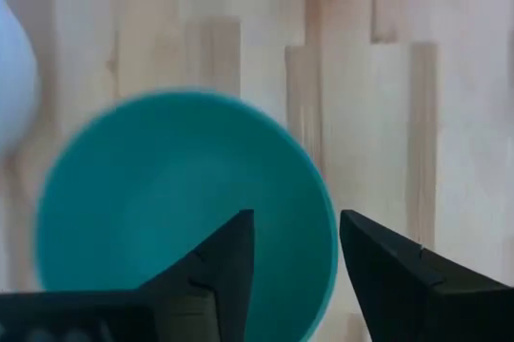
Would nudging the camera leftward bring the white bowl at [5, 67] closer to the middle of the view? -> yes
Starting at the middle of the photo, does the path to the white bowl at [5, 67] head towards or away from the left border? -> towards
